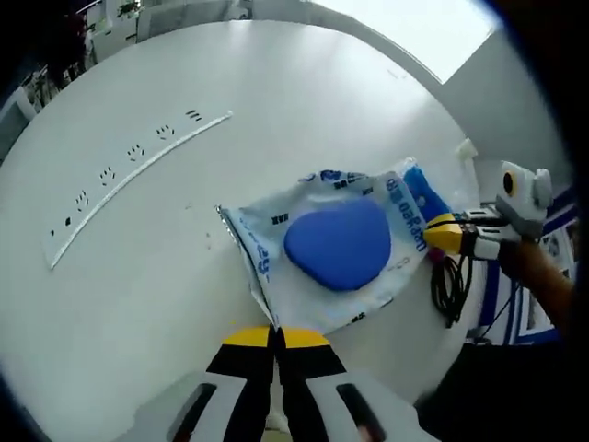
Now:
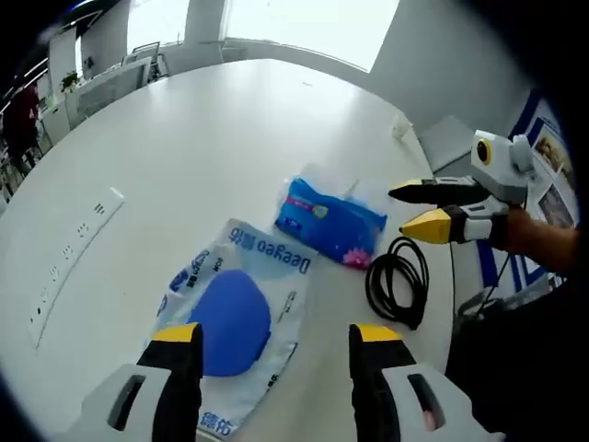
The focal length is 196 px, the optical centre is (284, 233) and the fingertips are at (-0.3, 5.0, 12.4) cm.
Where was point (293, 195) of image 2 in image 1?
[406, 178]
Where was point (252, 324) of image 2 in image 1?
[368, 258]
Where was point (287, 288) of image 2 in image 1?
[406, 252]
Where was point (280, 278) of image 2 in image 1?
[404, 241]
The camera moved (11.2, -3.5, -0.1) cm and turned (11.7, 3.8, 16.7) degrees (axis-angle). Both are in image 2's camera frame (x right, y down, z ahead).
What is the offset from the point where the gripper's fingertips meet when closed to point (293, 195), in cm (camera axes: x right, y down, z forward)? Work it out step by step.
Same point in image 1: (406, 178)
Lens distortion: too large to triangulate
Depth ≈ 24.6 cm
Right of the camera = (x − centre x) × depth ÷ focal length = (293 − 284) × 24.6 ÷ 196 = 1.1 cm
Down from the camera = (y − centre y) × depth ÷ focal length = (195 − 233) × 24.6 ÷ 196 = -4.8 cm
Offset = (right, down, depth) − fingertips = (1.1, -4.8, 24.6) − (-0.3, 5.0, 12.4) = (1.4, -9.8, 12.2) cm
Between the fingers? no
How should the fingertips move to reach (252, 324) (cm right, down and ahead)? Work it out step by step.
Same point in image 1: (368, 258)
Lens distortion: too large to triangulate
Depth ≈ 17.1 cm
Right of the camera ≈ -3.1 cm
Down from the camera ≈ 8.6 cm
Offset = (right, down, depth) − fingertips = (-3.1, 8.6, 17.1) − (-0.3, 5.0, 12.4) = (-2.8, 3.6, 4.7) cm
Between the fingers? no
